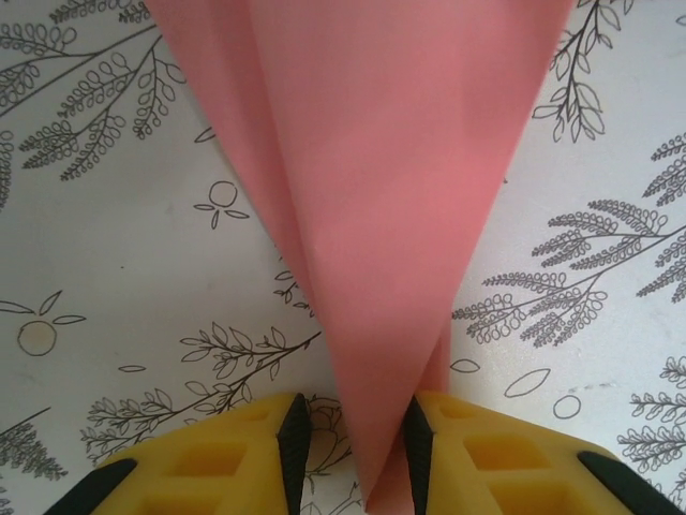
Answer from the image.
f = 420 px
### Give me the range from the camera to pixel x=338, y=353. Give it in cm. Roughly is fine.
Around 9cm.

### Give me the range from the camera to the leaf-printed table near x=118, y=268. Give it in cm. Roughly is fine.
Around 9cm.

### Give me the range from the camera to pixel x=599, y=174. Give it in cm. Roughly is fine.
Around 9cm.

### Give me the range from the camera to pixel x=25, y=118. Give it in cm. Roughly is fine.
Around 9cm.

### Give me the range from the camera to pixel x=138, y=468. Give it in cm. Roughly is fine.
Around 6cm.

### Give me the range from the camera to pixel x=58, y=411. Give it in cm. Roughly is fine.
Around 9cm.

